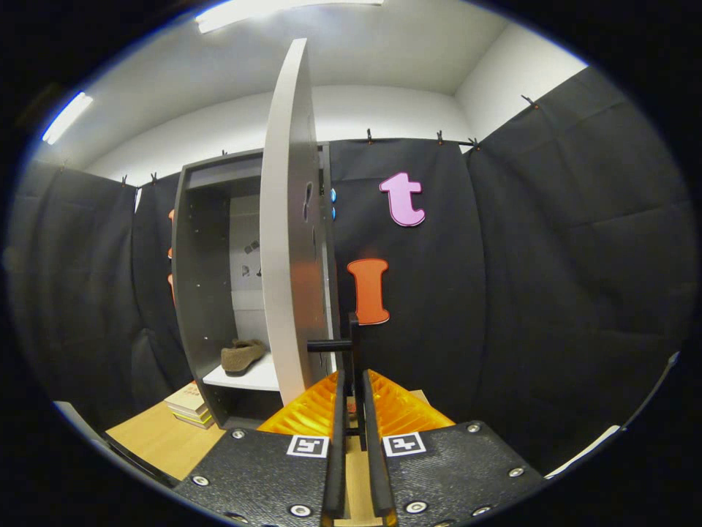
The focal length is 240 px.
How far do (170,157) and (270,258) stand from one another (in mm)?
1708

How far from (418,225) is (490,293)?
1.477ft

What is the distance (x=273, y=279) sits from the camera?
13.7 cm

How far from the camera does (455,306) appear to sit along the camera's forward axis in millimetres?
866

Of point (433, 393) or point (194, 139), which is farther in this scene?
point (194, 139)

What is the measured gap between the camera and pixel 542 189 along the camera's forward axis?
2.062 ft

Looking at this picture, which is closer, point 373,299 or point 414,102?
point 373,299

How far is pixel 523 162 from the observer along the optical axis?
2.241 ft

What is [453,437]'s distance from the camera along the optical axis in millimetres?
57

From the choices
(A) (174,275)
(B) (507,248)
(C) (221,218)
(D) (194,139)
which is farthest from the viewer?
(D) (194,139)

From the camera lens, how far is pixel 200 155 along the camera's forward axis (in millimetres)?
1109

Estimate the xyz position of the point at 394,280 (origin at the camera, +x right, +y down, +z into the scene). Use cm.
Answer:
(16.7, 7.5, 90.5)

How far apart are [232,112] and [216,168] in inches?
53.42

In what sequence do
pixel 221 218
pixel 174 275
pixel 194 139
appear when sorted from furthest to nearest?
pixel 194 139 > pixel 221 218 > pixel 174 275

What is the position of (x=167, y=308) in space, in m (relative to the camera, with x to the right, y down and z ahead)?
(-0.852, 0.228, 0.850)

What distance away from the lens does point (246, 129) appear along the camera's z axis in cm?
118.3

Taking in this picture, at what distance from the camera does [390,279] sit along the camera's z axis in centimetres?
90.7

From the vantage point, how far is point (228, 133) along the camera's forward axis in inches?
46.11

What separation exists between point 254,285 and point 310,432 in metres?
0.693

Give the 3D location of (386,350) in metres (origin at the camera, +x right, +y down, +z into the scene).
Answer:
(0.141, 0.391, 0.883)

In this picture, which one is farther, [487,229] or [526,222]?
[487,229]

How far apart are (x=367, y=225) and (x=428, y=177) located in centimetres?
36.6

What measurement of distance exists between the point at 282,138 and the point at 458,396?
1169 mm
